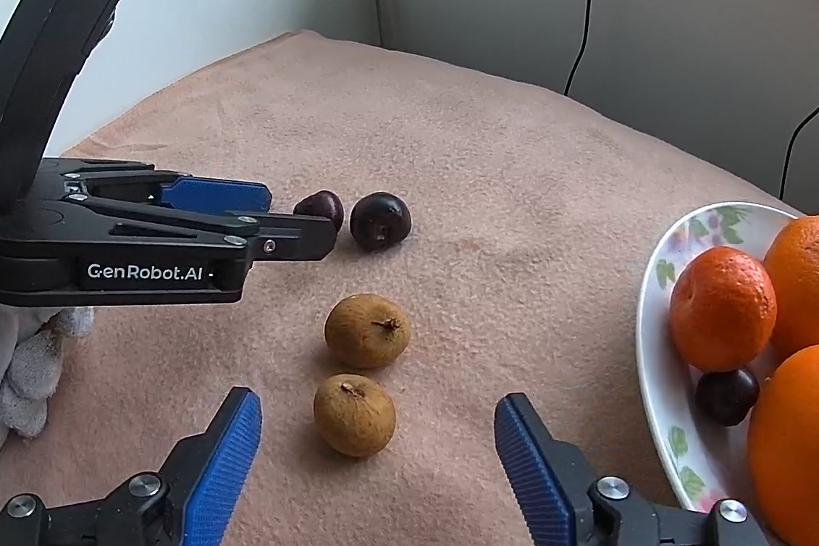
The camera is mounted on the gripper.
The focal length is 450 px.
[request] Tell me how wide the brown fruit at (353,407) is.
[reply] 25 mm
[request] depth of the white floral plate
[reply] 107 mm
[request] Q: distance between the white floral plate at (702,455) and the brown fruit at (353,407)?
[reply] 116 mm
